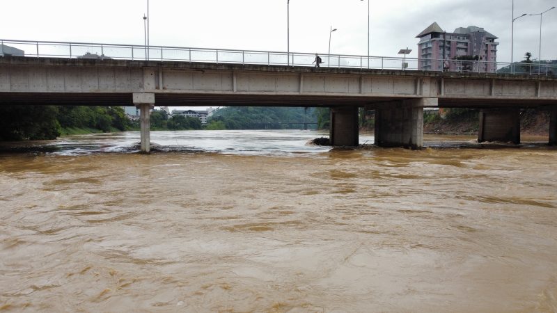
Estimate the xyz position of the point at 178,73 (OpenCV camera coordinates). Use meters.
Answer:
(-6.90, -5.75, 27.41)

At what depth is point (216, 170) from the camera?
61.3 ft

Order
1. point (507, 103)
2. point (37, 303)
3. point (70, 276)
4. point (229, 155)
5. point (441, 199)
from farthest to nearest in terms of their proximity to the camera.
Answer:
point (507, 103)
point (229, 155)
point (441, 199)
point (70, 276)
point (37, 303)

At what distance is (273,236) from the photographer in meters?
7.20

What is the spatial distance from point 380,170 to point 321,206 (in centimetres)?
987

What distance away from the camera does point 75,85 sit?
25969 mm

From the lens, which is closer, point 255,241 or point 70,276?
point 70,276

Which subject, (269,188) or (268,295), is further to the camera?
(269,188)

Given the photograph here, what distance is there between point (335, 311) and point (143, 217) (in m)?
5.72

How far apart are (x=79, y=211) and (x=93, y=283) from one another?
4.86 meters

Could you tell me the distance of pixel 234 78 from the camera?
28312mm

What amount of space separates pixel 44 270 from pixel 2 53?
24292 mm

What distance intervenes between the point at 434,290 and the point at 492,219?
4.63 meters

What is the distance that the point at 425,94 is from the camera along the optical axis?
3206 centimetres

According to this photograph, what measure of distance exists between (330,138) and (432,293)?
39235mm

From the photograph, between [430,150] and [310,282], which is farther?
[430,150]

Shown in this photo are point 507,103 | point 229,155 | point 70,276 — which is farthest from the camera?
point 507,103

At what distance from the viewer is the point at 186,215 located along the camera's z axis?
8898mm

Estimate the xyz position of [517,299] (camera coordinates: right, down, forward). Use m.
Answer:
(2.79, 1.67, 4.63)

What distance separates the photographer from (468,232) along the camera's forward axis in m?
7.52

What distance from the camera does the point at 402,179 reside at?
15672 mm

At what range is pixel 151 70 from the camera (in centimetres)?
2669

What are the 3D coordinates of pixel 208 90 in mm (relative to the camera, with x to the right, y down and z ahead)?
(-4974, -4677, 28203)
